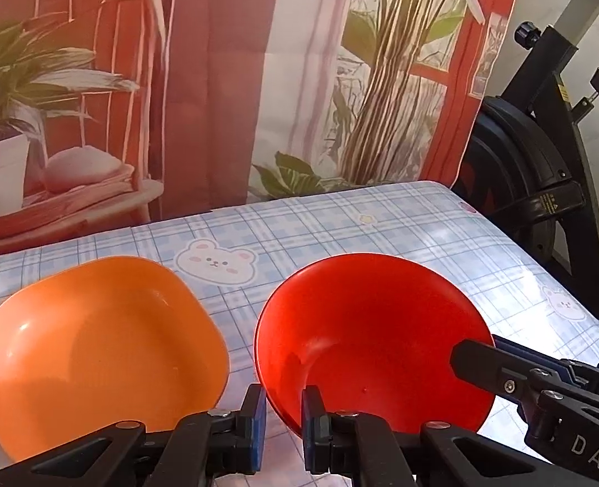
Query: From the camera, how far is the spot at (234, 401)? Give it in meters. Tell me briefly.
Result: 0.242 metres, roughly.
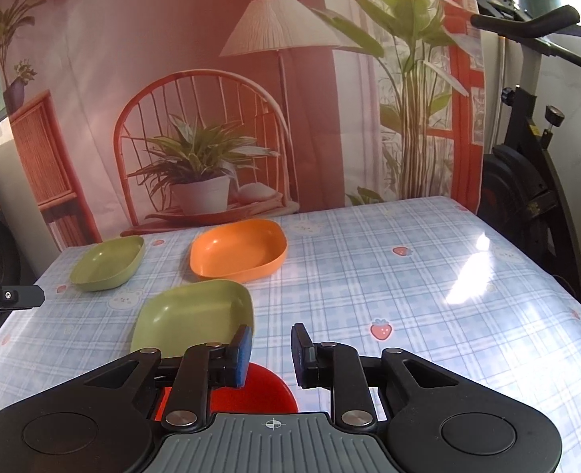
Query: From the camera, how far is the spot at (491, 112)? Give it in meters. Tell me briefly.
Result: 0.872 metres, roughly.
